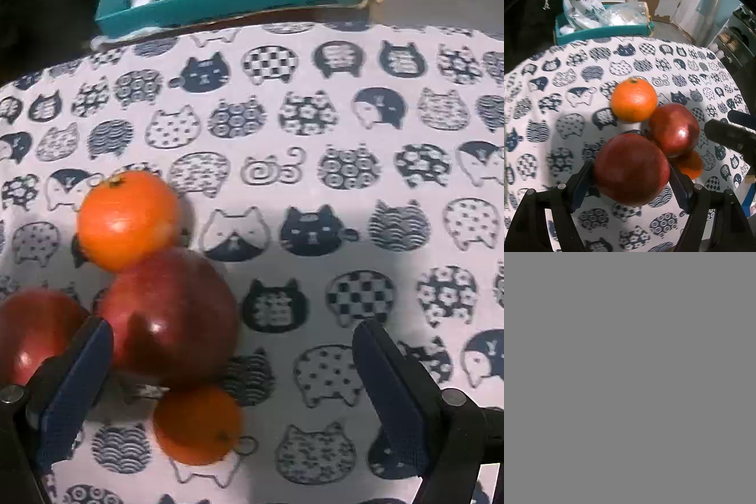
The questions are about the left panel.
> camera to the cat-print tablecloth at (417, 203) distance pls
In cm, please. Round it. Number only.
21
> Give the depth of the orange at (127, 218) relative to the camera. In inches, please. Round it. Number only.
7
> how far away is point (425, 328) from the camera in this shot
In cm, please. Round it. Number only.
19
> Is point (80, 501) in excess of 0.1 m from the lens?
Yes.
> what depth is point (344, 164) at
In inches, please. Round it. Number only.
9
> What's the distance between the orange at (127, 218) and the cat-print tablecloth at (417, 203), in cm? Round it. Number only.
18
